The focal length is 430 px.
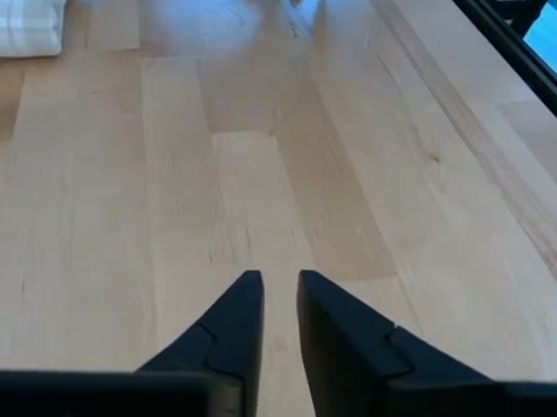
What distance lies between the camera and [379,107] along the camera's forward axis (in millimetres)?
356

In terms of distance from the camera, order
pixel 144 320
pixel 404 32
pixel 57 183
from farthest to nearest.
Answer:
pixel 404 32 > pixel 57 183 > pixel 144 320

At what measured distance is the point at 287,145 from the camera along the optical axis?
0.32 meters

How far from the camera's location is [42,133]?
292 mm

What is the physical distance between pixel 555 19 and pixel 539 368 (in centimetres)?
235.5

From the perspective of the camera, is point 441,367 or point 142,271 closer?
point 441,367

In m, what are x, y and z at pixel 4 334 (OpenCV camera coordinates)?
(-0.143, 0.066, 0.205)

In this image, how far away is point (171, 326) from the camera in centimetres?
22.3

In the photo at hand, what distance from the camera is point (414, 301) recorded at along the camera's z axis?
0.26 metres

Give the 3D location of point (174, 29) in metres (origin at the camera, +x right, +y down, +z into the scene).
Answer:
(-0.097, -0.166, 0.388)

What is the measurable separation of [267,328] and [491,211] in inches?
7.01

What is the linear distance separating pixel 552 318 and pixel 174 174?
246 mm

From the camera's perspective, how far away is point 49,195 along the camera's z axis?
0.857 ft

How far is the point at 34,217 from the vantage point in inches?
9.83

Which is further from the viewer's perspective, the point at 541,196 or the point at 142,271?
the point at 541,196

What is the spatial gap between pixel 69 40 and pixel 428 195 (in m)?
0.32

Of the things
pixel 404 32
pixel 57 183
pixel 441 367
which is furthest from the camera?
pixel 404 32

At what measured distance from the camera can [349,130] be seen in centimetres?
33.4

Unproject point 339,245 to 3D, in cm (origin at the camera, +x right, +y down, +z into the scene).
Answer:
(3.7, 2.3, 27.1)

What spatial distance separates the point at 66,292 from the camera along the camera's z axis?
225mm

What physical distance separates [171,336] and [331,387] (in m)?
0.17

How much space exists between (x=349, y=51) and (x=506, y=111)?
0.14 meters
